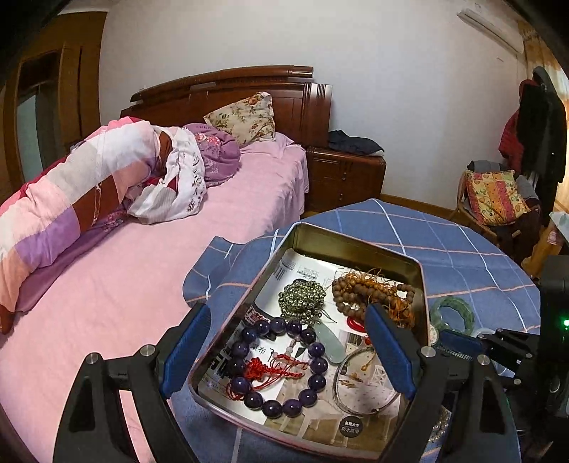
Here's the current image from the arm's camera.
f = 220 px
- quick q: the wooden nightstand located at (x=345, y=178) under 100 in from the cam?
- Yes.
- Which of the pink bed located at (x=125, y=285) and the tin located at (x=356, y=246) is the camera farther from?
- The pink bed.
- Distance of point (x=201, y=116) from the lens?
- 1384 mm.
